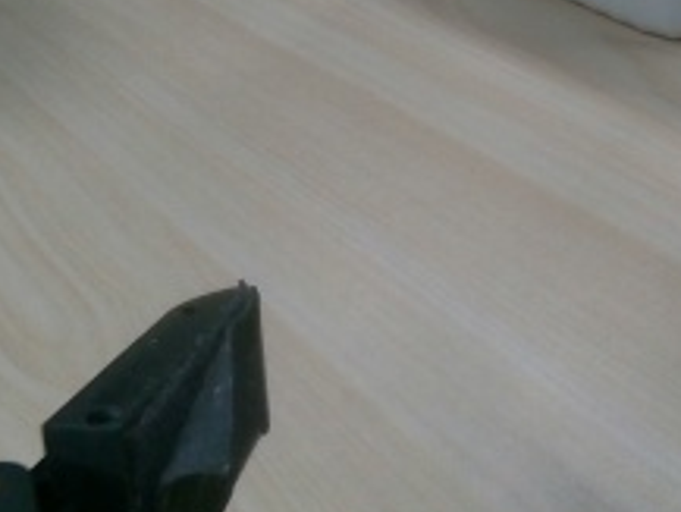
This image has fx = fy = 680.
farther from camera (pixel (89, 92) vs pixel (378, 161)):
pixel (89, 92)
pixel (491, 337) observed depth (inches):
6.8
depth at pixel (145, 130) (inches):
10.7
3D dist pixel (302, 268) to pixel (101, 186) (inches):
3.6
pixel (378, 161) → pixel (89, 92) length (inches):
5.5
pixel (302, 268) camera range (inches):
8.1
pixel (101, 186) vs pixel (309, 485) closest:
pixel (309, 485)
